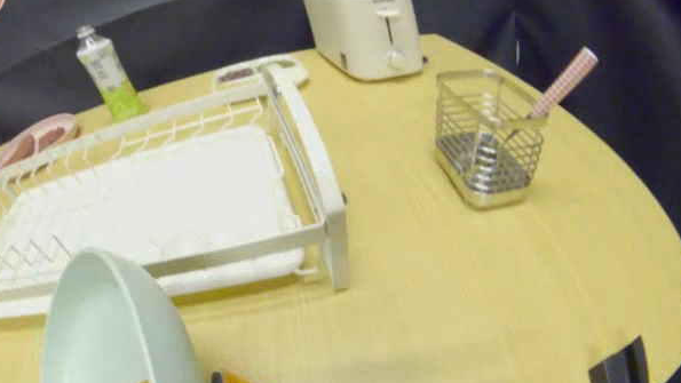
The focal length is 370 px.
Based on this photo, what's the distance between the surface at 263,328 and the surface at 315,55? (Unit: inches) 26.2 inches
Which is more close to camera, the surface at 383,271 or the surface at 116,206? The surface at 383,271
Tell which is farther away: the surface at 226,330 or the surface at 365,217. The surface at 365,217
